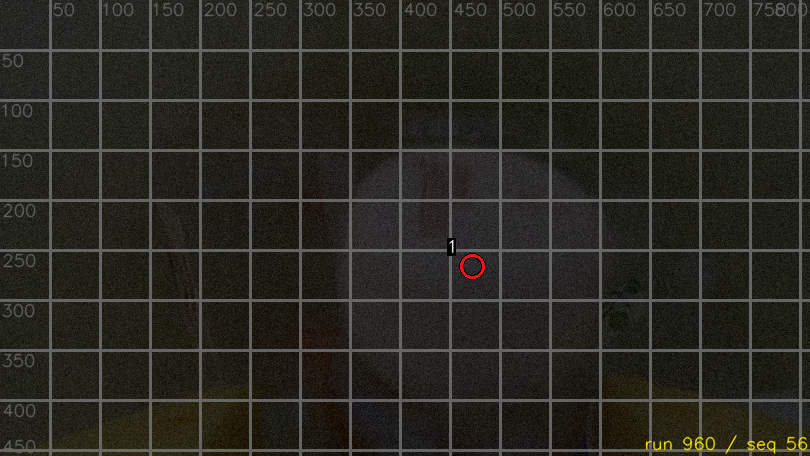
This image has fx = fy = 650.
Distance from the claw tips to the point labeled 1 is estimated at 29 millimeters.
